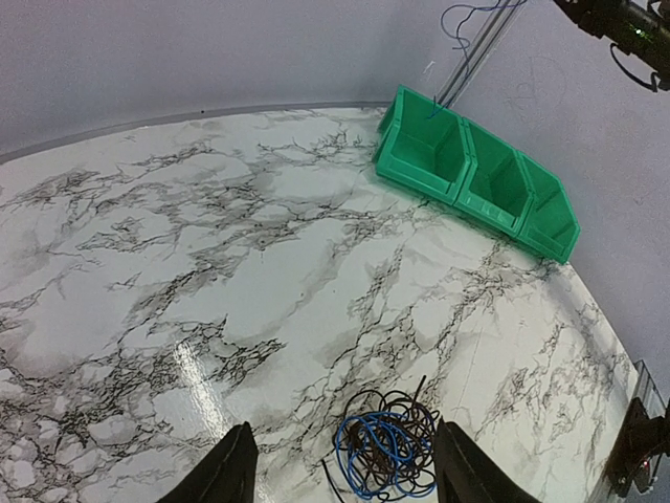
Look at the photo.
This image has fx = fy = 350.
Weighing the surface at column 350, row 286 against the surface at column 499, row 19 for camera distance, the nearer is the surface at column 350, row 286.
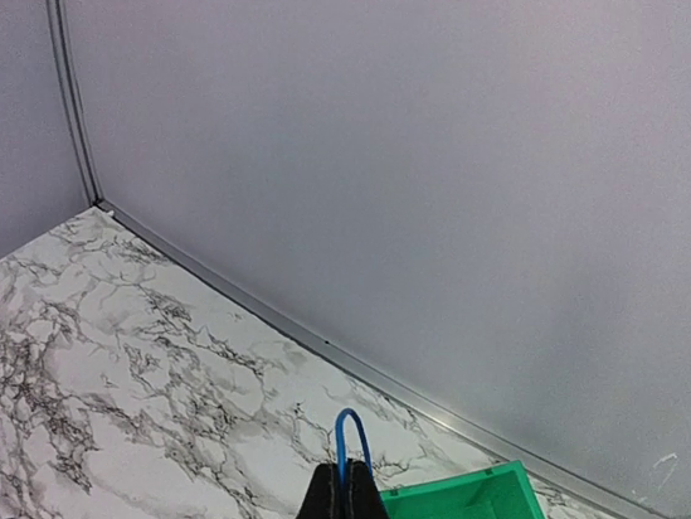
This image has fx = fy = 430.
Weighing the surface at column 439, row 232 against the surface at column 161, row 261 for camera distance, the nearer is the surface at column 439, row 232.
